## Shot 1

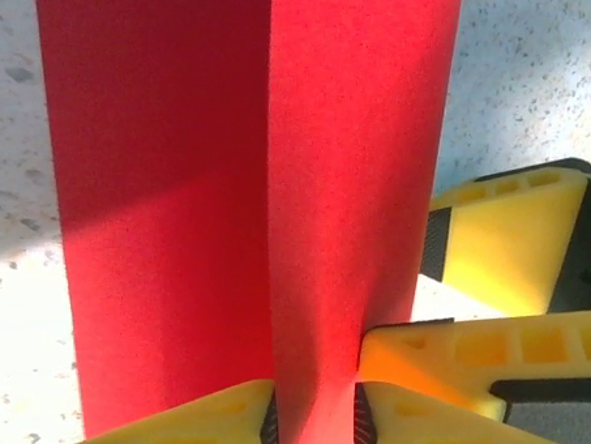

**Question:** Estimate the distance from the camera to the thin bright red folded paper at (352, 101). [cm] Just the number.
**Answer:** 9.1

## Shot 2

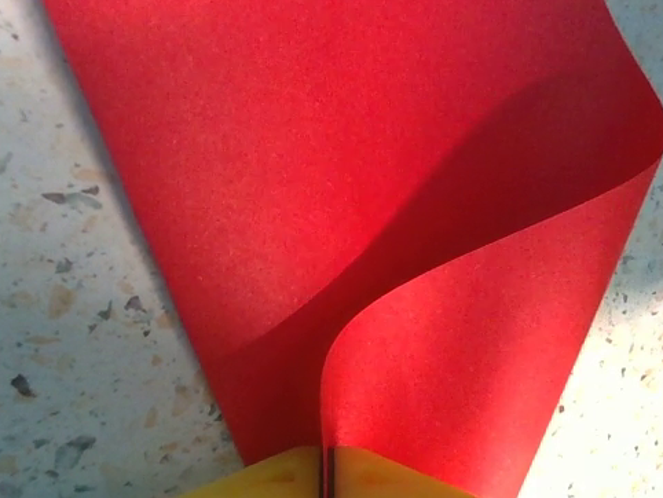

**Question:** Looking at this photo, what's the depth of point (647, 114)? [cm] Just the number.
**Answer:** 11.9

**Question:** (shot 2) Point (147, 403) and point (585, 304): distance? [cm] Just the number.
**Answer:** 9.1

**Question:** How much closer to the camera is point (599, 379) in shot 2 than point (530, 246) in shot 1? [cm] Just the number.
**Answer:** 3.7

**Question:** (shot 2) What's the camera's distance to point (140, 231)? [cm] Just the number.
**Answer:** 7.4

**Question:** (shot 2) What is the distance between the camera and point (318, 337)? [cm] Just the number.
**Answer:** 8.7

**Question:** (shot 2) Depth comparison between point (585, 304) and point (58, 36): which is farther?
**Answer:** point (585, 304)

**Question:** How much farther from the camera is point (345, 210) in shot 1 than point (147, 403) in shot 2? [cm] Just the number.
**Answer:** 2.1

